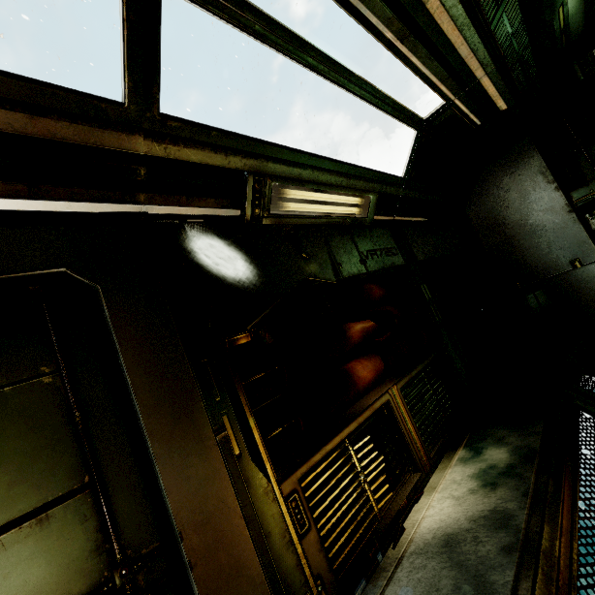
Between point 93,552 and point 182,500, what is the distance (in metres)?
0.36

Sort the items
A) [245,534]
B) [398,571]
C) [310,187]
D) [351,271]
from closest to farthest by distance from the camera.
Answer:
[245,534] → [398,571] → [310,187] → [351,271]

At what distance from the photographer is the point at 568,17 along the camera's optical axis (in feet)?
14.0

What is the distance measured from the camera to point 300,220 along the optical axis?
9.71 ft

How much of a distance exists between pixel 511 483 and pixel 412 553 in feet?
3.17

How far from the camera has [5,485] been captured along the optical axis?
3.80 feet

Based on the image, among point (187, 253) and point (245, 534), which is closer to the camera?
point (245, 534)

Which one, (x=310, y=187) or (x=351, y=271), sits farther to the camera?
(x=351, y=271)

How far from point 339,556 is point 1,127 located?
3.02 meters

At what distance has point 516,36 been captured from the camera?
3489 millimetres

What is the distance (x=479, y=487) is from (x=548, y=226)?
5.80 metres

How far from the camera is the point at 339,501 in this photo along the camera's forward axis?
2.22 m

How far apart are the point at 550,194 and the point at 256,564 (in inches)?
297

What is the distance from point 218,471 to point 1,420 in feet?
3.12

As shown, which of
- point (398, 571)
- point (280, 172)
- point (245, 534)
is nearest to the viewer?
point (245, 534)

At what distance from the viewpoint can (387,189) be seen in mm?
4092

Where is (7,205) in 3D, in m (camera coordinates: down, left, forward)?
(-0.44, 1.39, 1.47)

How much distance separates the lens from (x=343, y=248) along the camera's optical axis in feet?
11.2

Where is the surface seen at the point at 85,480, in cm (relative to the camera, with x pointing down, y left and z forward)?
(77, 90, 130)

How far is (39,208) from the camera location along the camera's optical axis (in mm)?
1558

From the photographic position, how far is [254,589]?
150cm

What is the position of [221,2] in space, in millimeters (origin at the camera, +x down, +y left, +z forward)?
(-1730, 446, 1811)

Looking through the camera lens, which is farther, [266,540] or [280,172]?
[280,172]
